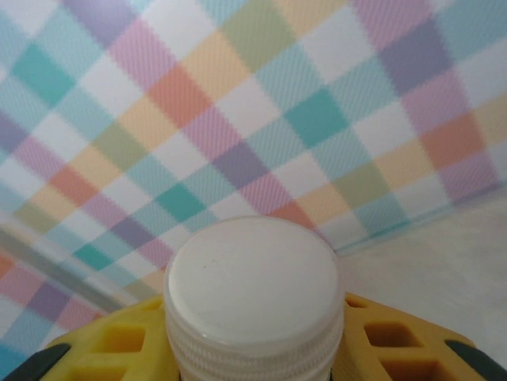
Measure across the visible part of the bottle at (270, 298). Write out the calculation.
True size ≈ 3.6 cm
Opposite edges: (164, 298), (344, 298)
Size in pixels = 344 - 164 = 180 px
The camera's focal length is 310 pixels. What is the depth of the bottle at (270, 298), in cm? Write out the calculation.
Depth = focal length × true size / size in pixels = 310 × 3.6 / 180 = 6.2 cm
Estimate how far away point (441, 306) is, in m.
0.50
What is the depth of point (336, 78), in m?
0.51
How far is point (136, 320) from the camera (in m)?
0.07
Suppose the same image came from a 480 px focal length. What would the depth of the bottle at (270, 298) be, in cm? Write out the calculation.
Depth = focal length × true size / size in pixels = 480 × 3.6 / 180 = 9.6 cm
